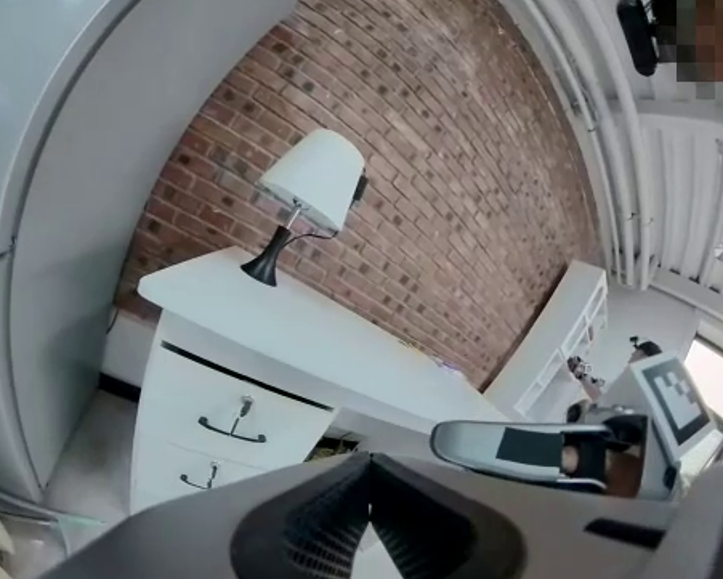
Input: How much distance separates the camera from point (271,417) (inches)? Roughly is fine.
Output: 14 inches
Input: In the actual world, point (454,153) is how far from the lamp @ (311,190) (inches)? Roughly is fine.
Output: 33 inches
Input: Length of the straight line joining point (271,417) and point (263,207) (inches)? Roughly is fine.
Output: 27 inches
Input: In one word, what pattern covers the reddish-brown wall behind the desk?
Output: Brick
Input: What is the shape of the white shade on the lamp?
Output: A tapered cone with a flat top
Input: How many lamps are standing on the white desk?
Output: There is one lamp on the desk.
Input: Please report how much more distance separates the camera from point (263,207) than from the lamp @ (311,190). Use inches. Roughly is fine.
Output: 13 inches
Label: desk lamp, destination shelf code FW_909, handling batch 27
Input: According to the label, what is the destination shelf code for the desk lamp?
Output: The destination shelf code is FW_909.
